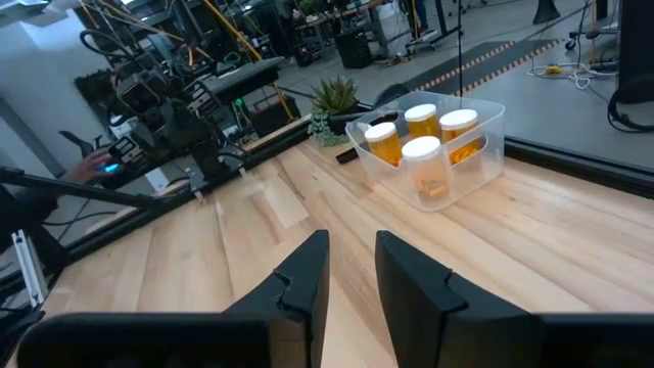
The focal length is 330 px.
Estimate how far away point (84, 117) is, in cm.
386.9
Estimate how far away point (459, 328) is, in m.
0.055
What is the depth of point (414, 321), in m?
0.074
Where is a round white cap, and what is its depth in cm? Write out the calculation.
Position in the image: (380, 131)
Endpoints: (365, 137), (394, 126)
Size in the image = √((394 - 365)² + (137 - 126)²) = 31 px
True size ≈ 4.5 cm
Distance from the camera = focal length × true size / size in the image = 330 × 4.5 / 31 = 47.9 cm
